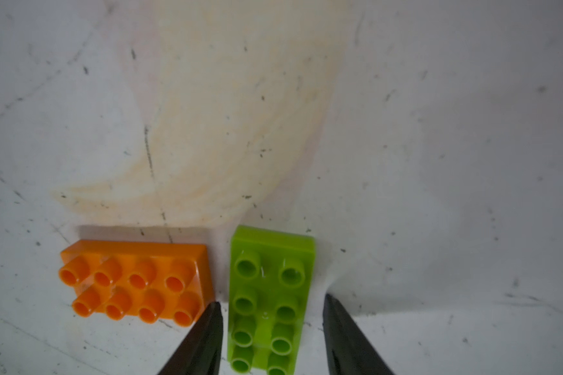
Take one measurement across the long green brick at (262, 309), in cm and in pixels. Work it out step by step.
Physical size ≈ 6.0 cm
Opposite edges: (253, 368), (276, 231)
Size in the image = √((276 - 253)² + (368 - 231)²) = 139 px
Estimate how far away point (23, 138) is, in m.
0.090
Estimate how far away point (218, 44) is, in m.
0.069
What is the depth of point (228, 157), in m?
0.080
